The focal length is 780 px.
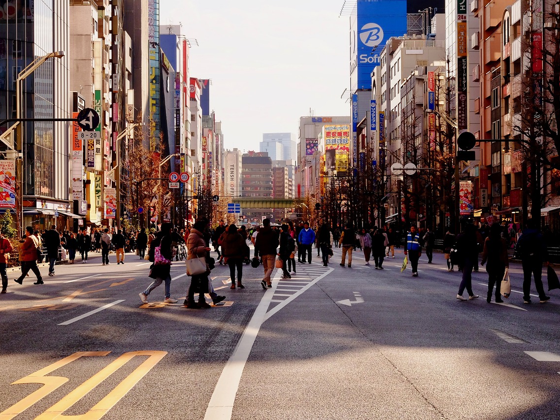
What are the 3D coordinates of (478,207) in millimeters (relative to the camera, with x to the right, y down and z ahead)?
(16858, -251, 66118)

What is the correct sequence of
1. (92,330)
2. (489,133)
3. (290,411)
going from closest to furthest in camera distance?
(290,411)
(92,330)
(489,133)

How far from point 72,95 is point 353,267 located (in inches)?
1747

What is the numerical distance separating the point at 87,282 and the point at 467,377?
1714 cm

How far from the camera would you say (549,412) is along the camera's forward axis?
6124mm

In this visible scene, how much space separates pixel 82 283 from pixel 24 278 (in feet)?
14.6

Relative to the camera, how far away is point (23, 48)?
55.2 meters

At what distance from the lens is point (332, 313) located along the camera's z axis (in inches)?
534

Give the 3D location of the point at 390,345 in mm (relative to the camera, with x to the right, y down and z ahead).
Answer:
(1391, 1708, 9804)

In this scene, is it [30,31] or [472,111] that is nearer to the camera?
[30,31]

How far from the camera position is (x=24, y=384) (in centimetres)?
738

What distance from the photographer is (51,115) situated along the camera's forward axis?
197 ft

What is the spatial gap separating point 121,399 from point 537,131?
3298cm

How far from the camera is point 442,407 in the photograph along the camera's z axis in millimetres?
6311

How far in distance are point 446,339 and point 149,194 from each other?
215ft

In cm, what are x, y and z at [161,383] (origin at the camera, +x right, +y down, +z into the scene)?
(-111, 164, 730)

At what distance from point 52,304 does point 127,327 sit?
4843 millimetres

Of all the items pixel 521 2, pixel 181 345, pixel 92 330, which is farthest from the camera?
pixel 521 2

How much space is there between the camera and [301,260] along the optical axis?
123 ft

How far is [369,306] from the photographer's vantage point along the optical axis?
1485 cm

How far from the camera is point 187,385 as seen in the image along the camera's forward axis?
7198 mm

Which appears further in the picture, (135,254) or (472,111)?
(472,111)

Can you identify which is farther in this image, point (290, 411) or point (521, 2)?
point (521, 2)
